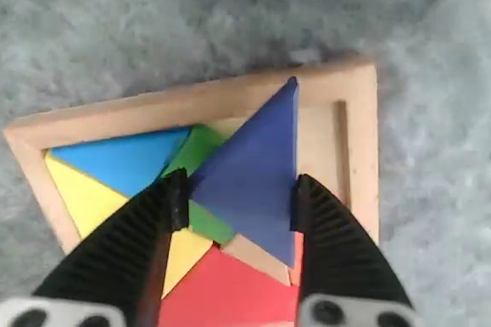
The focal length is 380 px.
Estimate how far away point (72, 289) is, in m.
0.078
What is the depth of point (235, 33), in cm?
13.0
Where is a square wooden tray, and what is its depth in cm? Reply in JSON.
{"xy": [337, 138], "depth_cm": 14.2}
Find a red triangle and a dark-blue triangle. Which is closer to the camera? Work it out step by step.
Red triangle: pixel (224, 292), depth ≈ 17.8 cm
Dark-blue triangle: pixel (245, 182), depth ≈ 11.8 cm
Depths: 11.8 < 17.8
Closer to the camera: dark-blue triangle
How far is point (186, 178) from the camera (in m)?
0.126
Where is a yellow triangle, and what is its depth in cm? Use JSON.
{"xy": [92, 202], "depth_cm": 15.3}
